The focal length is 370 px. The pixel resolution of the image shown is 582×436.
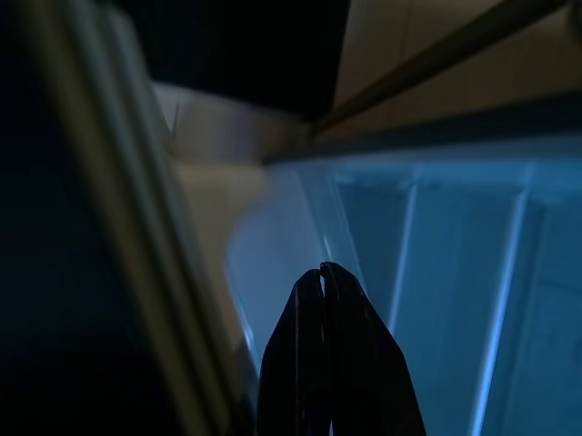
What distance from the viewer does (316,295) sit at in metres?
0.090

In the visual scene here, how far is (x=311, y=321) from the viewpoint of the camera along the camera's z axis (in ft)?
0.269

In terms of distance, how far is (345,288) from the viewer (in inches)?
3.51

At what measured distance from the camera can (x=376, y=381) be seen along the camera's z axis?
0.222 feet

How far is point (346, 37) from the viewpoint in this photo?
959 mm

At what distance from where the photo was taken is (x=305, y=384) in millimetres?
68
